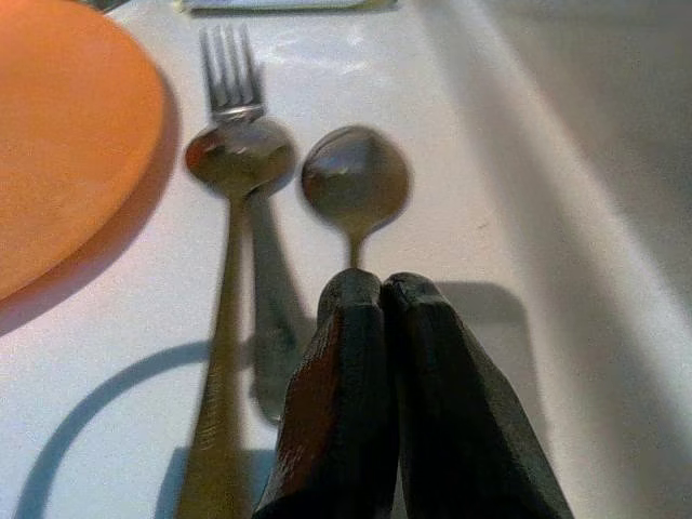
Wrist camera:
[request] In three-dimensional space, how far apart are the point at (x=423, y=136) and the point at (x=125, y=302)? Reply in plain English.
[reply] I get 13.4 cm.
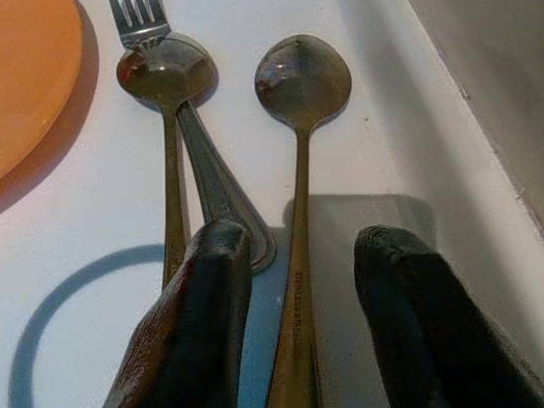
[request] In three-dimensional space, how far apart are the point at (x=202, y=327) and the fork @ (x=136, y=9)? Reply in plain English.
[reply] I get 21.0 cm.
